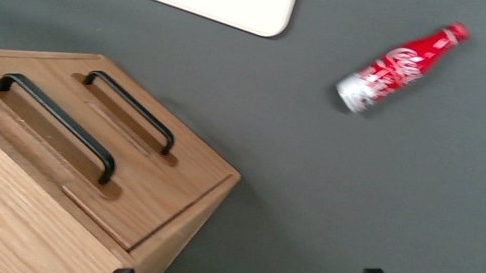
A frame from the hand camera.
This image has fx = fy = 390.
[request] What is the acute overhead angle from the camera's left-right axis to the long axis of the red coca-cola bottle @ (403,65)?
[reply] ~34°
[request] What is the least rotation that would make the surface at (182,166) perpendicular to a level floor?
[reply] ~2°
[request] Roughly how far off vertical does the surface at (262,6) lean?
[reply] ~90°
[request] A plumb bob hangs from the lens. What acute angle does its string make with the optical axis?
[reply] ~22°
